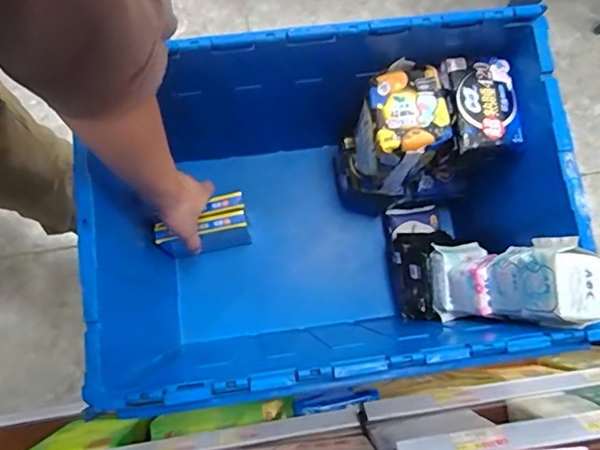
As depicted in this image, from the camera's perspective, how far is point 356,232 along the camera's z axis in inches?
36.99

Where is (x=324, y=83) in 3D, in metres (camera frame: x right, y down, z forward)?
(0.035, -0.203, 0.724)

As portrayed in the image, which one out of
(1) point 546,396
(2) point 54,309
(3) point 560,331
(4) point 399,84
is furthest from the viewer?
(2) point 54,309

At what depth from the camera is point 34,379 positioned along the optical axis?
136.1 centimetres

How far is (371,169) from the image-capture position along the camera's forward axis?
753 mm

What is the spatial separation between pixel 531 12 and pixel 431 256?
1.168ft

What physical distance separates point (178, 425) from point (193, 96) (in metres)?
0.60

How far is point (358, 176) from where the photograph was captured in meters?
0.84

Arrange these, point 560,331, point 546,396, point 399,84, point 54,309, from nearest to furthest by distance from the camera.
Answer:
point 560,331
point 399,84
point 546,396
point 54,309

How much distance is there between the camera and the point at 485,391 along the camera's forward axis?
0.90m

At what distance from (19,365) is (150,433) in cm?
64.0

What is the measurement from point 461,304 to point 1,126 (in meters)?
0.64

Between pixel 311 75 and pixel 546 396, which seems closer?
pixel 311 75

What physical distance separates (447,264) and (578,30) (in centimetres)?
136.1

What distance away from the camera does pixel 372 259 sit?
926 millimetres

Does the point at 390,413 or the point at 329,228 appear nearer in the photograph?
the point at 390,413

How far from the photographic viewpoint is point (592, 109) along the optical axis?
1612 millimetres

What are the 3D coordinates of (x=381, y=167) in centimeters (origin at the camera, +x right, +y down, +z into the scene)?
(11.6, -8.2, 71.8)

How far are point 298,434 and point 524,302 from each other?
44.5cm

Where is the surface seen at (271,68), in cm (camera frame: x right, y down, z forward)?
(-3.8, -20.8, 67.4)

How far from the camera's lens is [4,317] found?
1393 millimetres

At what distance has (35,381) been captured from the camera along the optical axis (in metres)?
1.36
